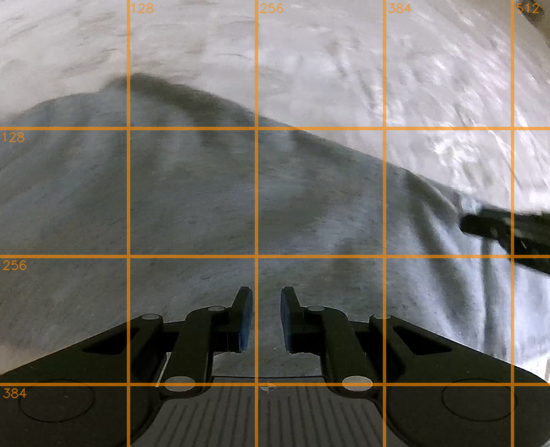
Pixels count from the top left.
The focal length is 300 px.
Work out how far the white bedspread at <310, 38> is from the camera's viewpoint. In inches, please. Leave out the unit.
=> 12.5
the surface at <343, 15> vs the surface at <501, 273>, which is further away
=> surface at <343, 15>
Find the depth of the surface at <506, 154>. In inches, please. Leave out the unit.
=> 12.6
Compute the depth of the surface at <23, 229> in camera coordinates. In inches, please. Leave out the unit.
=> 7.1
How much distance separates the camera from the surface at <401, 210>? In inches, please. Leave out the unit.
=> 9.9
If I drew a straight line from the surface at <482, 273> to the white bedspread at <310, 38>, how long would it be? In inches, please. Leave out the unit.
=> 12.9
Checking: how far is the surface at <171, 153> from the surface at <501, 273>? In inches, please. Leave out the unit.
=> 13.4
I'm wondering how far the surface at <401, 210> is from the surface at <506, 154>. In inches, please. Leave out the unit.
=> 9.3
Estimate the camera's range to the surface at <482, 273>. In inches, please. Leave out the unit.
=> 9.6
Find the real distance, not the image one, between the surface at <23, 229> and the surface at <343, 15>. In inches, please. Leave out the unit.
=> 18.3
